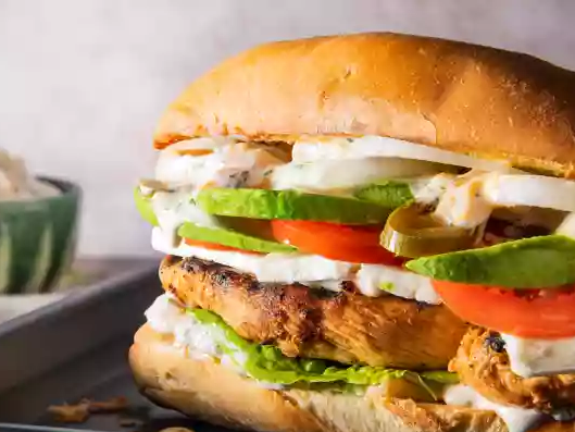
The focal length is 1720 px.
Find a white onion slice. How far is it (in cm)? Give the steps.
Pixel: (386, 149)
Endpoints: (292, 145), (508, 162)
Apparent size = √((508 - 292)² + (162 - 145)²) = 217 px
True size ≈ 6.1 cm
Distance from the camera = focal length × true size / apparent size = 1720 × 6.1 / 217 = 48.4 cm
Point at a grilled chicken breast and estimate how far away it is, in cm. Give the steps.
Pixel: (317, 317)
Endpoints: (163, 282), (457, 347)
Apparent size = √((457 - 163)² + (347 - 282)²) = 301 px
True size ≈ 8.6 cm
Distance from the camera = focal length × true size / apparent size = 1720 × 8.6 / 301 = 49.1 cm
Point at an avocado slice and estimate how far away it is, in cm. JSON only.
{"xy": [520, 263], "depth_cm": 45.0}
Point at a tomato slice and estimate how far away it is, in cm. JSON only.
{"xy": [534, 307], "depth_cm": 45.3}
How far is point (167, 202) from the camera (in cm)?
53.6
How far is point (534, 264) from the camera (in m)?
0.449
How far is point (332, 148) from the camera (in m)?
0.490
